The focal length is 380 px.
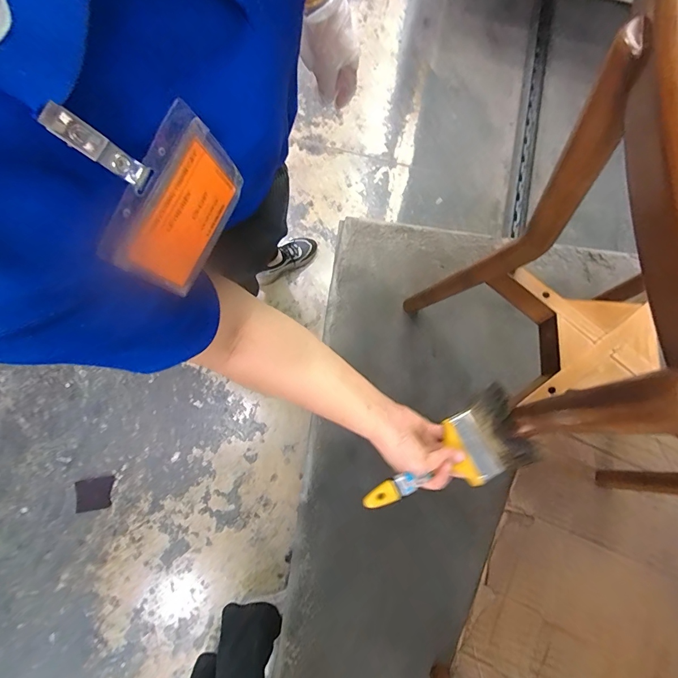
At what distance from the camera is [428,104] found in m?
1.60

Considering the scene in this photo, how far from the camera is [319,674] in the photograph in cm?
77.7

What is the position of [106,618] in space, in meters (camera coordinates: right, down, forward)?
(-0.701, 0.844, 1.140)

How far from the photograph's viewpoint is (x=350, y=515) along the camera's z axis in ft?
2.81

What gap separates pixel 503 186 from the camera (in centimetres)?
149.9

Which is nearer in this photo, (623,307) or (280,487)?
(623,307)

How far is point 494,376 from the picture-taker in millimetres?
907

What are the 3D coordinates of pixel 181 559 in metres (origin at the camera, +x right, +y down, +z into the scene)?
(-0.500, 0.699, 1.198)

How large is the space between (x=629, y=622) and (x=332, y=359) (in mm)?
922

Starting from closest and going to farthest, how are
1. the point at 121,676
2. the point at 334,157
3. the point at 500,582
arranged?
1. the point at 500,582
2. the point at 121,676
3. the point at 334,157

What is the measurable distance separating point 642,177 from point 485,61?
1856 millimetres

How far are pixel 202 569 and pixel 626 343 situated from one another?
128.1 cm

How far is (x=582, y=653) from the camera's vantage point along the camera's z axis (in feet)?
2.60

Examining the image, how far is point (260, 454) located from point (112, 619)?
639 millimetres

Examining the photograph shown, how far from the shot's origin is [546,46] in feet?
5.17

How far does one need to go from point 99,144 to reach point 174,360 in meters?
0.22

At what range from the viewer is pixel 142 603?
116.0cm

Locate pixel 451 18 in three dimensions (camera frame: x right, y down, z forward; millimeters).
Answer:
(507, -1437, 1697)

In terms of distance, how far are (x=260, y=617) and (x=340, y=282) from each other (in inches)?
36.48

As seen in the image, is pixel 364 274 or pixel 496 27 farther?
pixel 496 27

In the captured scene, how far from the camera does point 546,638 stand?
31.51 inches

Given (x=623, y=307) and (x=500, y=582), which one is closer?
(x=623, y=307)

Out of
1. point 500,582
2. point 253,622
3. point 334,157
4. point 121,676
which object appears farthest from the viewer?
point 334,157
